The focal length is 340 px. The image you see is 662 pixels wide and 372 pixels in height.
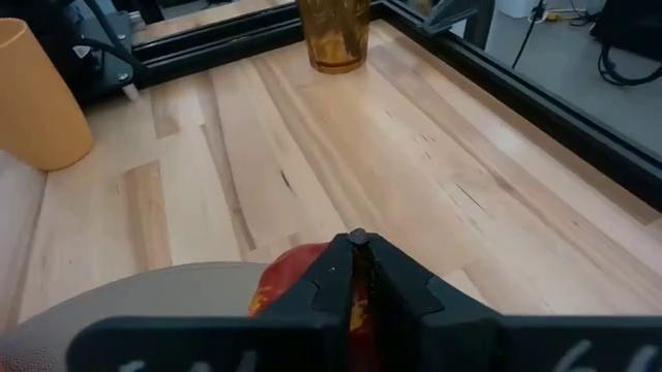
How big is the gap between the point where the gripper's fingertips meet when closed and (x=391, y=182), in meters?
0.15

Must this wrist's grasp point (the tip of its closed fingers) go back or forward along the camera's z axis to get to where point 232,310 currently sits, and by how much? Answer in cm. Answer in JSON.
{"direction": "forward", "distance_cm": 8.6}

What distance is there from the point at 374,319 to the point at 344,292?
0.105 ft

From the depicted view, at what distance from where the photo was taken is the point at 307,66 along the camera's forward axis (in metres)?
0.37

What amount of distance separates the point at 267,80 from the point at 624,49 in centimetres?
219.2

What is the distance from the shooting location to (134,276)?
0.22 m

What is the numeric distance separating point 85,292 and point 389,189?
8.31 inches

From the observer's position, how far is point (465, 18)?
1.205 feet

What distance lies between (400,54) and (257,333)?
38.4 centimetres

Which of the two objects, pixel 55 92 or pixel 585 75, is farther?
pixel 585 75

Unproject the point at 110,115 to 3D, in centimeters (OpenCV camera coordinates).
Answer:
(-22.6, -7.6, 34.4)

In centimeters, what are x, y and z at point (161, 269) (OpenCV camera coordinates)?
(-10.9, 5.2, 21.7)

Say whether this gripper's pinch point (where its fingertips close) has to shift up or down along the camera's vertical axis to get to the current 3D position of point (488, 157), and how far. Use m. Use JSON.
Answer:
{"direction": "up", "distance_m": 0.042}

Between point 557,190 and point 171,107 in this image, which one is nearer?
point 557,190

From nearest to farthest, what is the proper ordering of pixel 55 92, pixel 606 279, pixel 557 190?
1. pixel 606 279
2. pixel 557 190
3. pixel 55 92

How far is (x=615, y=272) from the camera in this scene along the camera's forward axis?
190 mm

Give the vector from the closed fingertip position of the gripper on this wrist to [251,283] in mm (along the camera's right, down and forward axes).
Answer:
(-58, 39, 96)

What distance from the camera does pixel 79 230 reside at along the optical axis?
9.71 inches

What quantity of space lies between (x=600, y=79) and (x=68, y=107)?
2152mm

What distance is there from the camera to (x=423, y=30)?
14.07 inches

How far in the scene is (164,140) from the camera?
0.31 metres

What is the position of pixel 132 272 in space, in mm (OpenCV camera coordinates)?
(-129, 55, 219)

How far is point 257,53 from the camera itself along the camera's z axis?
40.0cm

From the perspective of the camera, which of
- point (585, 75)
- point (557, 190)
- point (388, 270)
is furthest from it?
point (585, 75)

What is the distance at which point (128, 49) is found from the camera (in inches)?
15.06

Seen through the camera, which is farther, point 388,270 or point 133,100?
point 133,100

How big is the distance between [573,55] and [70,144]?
230.2cm
